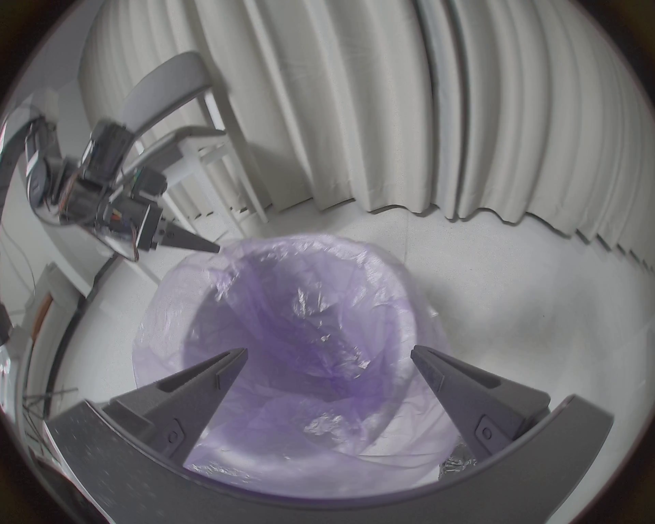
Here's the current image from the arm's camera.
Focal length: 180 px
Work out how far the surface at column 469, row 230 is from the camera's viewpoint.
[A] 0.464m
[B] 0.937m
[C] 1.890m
A
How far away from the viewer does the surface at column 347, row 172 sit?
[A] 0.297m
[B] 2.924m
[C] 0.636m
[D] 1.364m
C
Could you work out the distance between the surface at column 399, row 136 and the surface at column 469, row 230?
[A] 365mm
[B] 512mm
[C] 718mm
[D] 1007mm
A
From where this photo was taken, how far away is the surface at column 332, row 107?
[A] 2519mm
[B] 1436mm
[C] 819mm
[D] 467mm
D
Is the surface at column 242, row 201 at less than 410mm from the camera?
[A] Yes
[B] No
B
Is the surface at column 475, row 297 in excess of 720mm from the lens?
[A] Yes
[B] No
B
